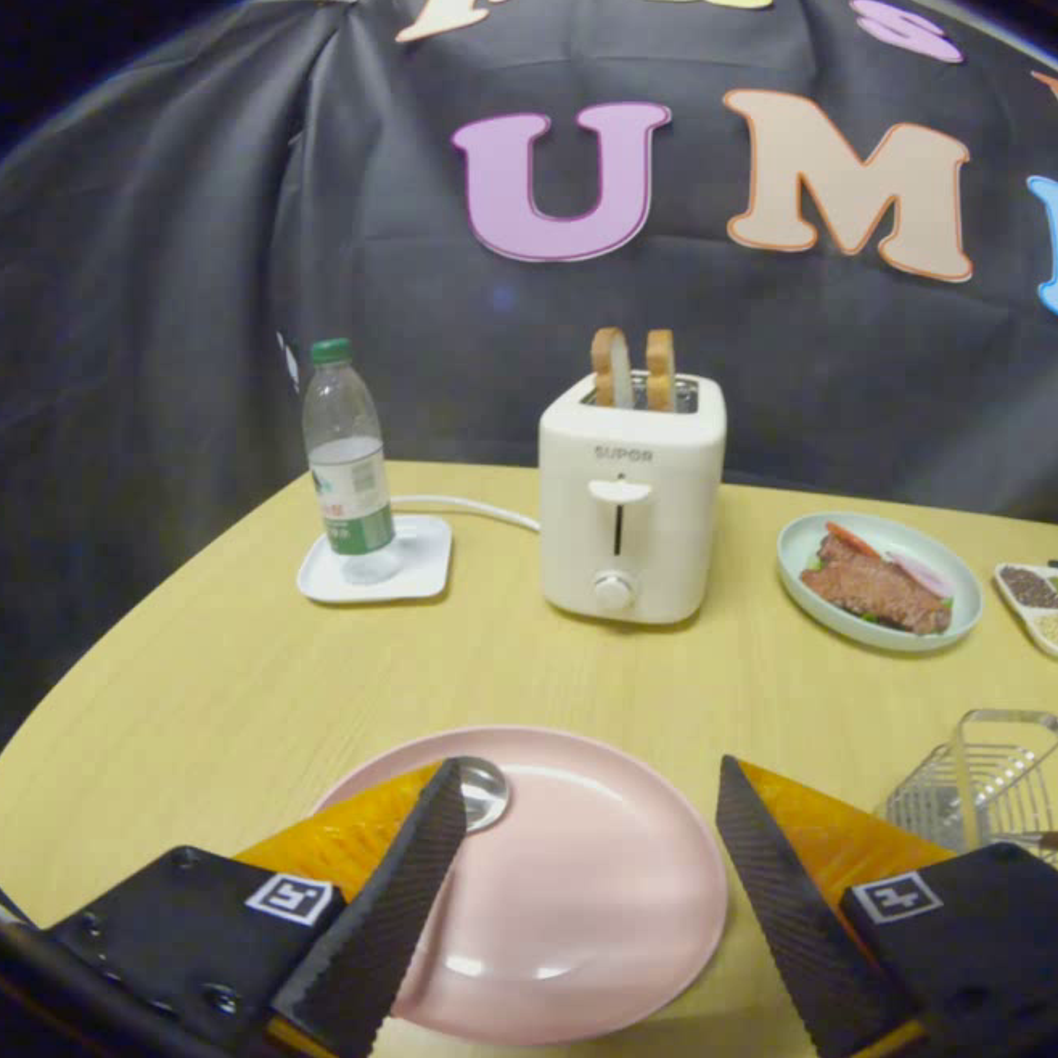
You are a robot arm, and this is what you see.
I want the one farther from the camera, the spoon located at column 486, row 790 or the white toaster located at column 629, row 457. white toaster
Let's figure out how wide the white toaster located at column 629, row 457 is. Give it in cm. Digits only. 11.7
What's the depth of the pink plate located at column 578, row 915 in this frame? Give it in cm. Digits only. 20.0
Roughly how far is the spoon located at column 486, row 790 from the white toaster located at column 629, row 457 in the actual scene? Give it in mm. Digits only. 240
